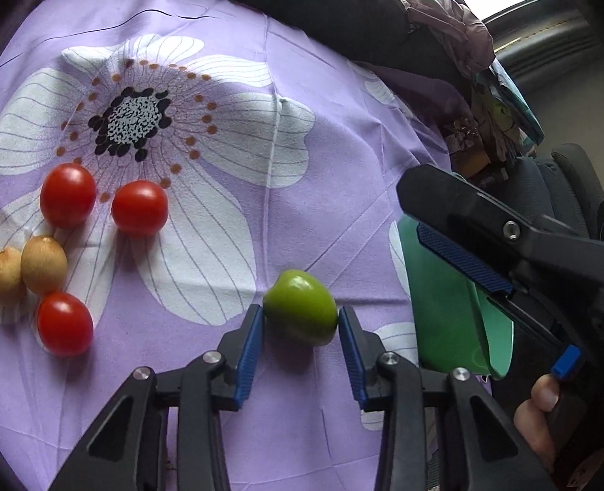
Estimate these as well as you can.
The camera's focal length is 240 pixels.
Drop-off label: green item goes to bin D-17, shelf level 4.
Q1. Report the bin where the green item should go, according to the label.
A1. The green item should go to bin D-17.

Q2. How far away from the viewer does pixel (467, 130) sit (inches)?
A2. 17.7 in.

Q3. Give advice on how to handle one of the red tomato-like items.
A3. Grip it gently with light, even pressure so the skin does not split or get crushed.

Q4. The green fruit located at (300, 306) and the purple flowered cloth located at (311, 198): distance (inches)?
A4. 3.0 in.

Q5. Distance from camera to pixel (376, 123): does it exceed 20 in? Reply YES or NO.
A5. NO.

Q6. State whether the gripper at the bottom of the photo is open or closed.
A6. Partly open, around an object

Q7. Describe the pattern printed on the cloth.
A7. The cloth has large white flowers with thin-lined petals on a purple background.

Q8. Say the depth of the purple flowered cloth located at (311, 198). Measure in inches.
A8. 6.2 in.

